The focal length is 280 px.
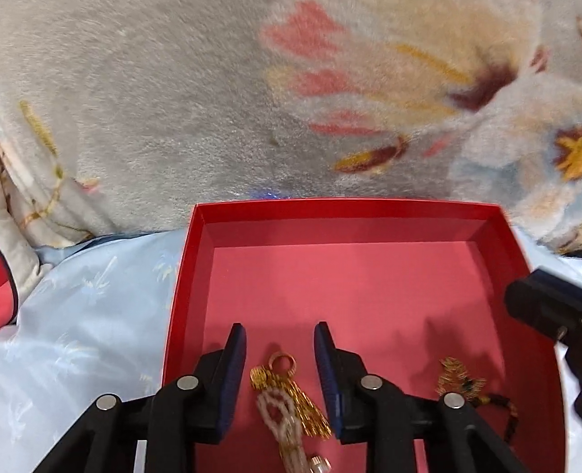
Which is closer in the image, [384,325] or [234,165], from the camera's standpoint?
[384,325]

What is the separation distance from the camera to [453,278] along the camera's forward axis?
197 millimetres

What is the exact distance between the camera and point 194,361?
0.494 ft

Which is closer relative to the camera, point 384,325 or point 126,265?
point 384,325

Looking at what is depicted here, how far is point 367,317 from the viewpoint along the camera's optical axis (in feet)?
0.590

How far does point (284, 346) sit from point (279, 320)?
1.8cm

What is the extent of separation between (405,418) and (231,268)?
6.59 inches

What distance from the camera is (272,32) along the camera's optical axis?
12.8 centimetres

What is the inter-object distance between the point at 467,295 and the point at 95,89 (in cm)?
32.8

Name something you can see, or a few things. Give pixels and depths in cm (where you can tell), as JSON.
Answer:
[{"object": "pink floor", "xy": [351, 280], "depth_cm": 19.8}, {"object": "pale blue satin sheet", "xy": [97, 326], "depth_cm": 18.2}, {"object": "white beaded strand", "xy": [286, 402]}]

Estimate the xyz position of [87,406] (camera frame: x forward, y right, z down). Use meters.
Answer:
(0.136, -0.152, 0.124)

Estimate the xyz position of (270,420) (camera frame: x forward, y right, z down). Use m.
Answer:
(0.134, -0.011, 0.106)

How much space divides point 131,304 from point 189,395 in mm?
171

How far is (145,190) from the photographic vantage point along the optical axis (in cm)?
22.6

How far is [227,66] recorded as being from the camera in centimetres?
14.7

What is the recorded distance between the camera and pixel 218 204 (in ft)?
0.590

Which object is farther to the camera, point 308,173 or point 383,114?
point 308,173

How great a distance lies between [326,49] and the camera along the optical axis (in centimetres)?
13.3
